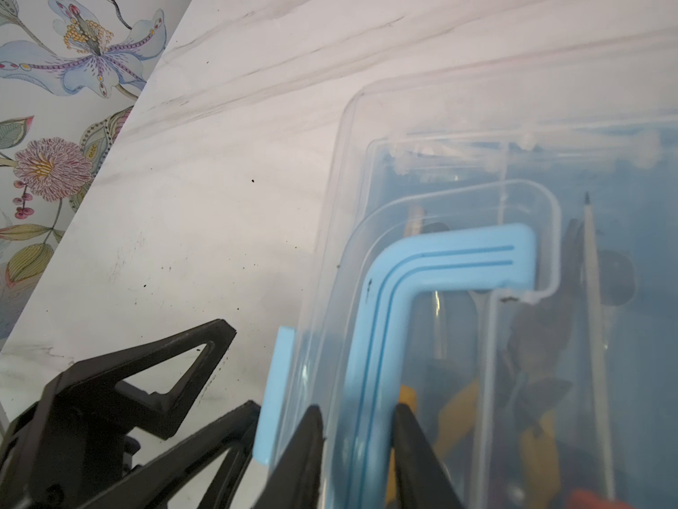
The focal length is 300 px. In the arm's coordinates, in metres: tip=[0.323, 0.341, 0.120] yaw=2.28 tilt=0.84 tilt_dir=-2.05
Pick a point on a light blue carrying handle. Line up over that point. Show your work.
Light blue carrying handle: pixel (483, 258)
Where the gripper would land: (351, 425)
Offset right in the image ~ 0.044 m
Offset up in the image ~ 0.047 m
Image right, in the arm's axes = (cos(yaw), sin(yaw)) = (cos(2.28), sin(2.28)) = (-0.651, 0.759)
Image up, in the arm's axes = (-sin(yaw), cos(yaw)) = (-0.759, -0.651)
Move = offset right * image right + offset up * image up = 0.044 * (-0.651, 0.759) + 0.047 * (-0.759, -0.651) = (-0.064, 0.003) m
Target = tip + move = (0.323, 0.341) + (-0.064, 0.003) = (0.259, 0.344) m
Distance to move = sqrt((-0.064)**2 + 0.003**2) = 0.064 m
Lined up to begin with (within 0.02 m)? 0.064 >= 0.02, so no
